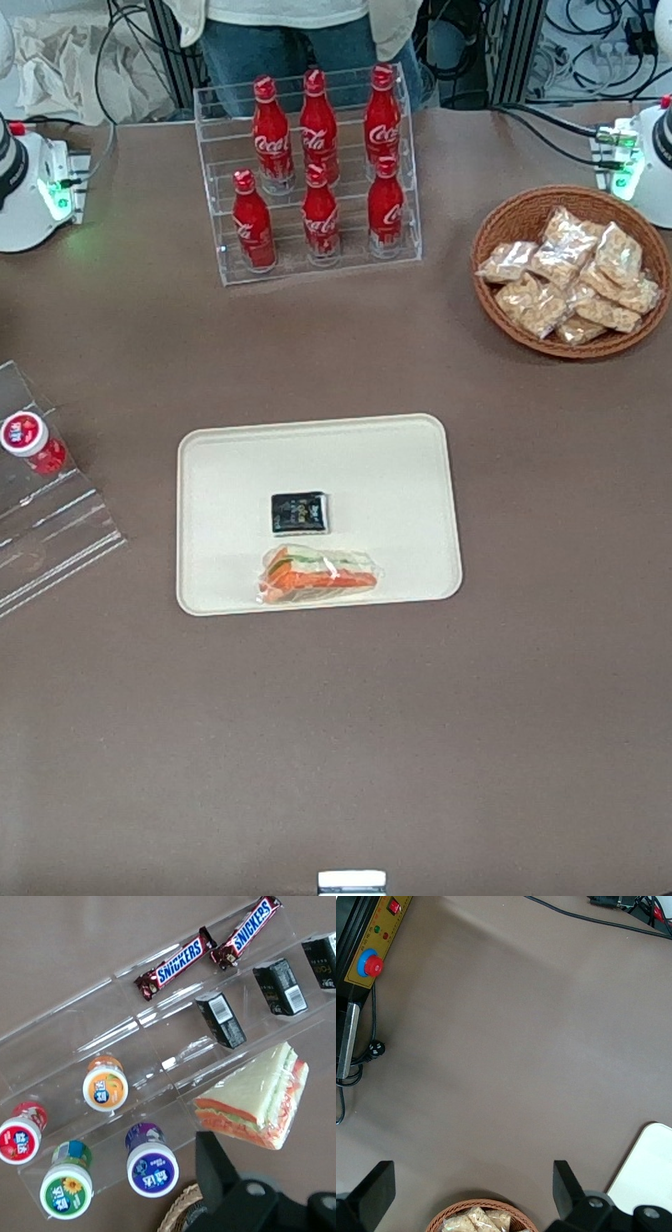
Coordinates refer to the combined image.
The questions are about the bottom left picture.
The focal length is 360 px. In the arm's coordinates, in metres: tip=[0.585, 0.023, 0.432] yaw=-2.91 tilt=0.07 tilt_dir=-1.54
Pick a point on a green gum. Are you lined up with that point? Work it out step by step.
Green gum: at (68, 1190)
Spot straight below the gripper: (109, 1029)
Gap right in the image ≈ -0.045 m
Gap up in the image ≈ -0.148 m
Image right, in the arm's axes = (cos(yaw), sin(yaw)) = (cos(-2.91), sin(-2.91)) = (-0.973, -0.230)
Image up, in the arm's axes = (-sin(yaw), cos(yaw)) = (0.230, -0.973)
Move = gap right × image right + gap up × image up = -0.045 × (-0.973, -0.230) + (-0.148) × (0.230, -0.973) = (0.010, 0.154) m
Target = tip + move = (0.585, 0.023) + (0.010, 0.154) = (0.595, 0.177) m
Distance to move = √(0.010² + 0.154²) = 0.154 m
Lined up (within 0.02 m)? 0.154 ≥ 0.02, so no
